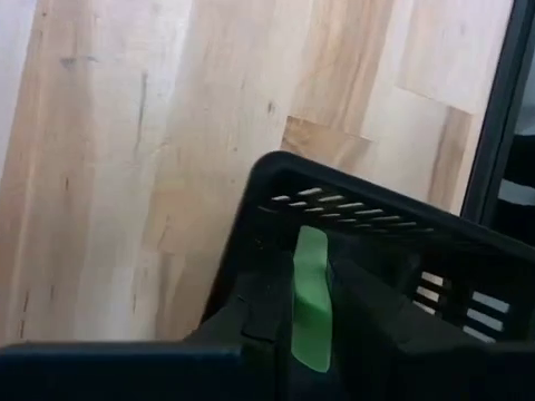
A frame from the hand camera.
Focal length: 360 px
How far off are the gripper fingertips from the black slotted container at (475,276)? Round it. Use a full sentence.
Distance from the claw tips to the black slotted container at (475,276) is estimated at 3 inches.
